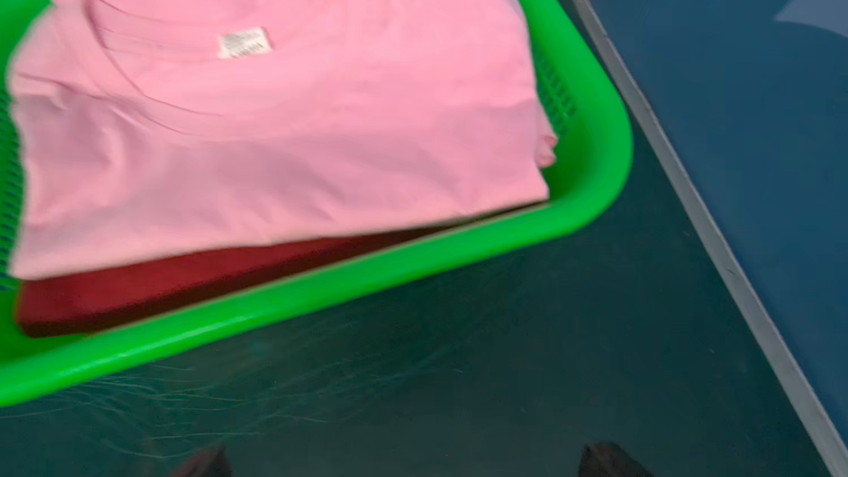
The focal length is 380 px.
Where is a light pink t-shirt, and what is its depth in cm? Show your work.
Location: (267, 129)
Edges: (12, 107), (538, 102)
Apparent span = √((538 − 12)² + (107 − 102)²) = 526 px
Real span ≈ 33.2 cm
Distance = focal length × real span / apparent span = 380 × 33.2 / 526 = 24.0 cm
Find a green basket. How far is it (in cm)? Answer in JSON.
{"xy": [267, 313], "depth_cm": 18.2}
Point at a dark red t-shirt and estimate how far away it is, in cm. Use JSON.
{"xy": [136, 293], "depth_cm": 22.5}
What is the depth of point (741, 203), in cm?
32.1
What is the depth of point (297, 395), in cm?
25.1
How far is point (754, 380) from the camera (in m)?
0.259
